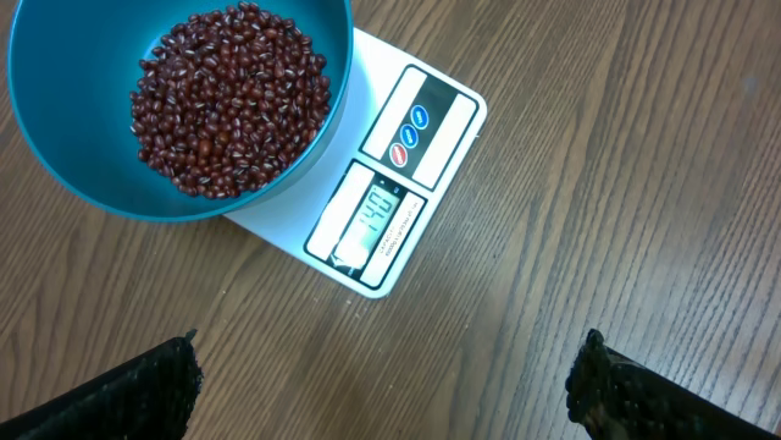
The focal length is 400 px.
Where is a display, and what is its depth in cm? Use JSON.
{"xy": [375, 212], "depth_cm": 25.4}
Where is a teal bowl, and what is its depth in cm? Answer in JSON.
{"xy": [79, 43], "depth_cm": 21.3}
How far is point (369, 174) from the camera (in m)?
0.255
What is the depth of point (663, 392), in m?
0.069
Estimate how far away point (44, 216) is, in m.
0.283
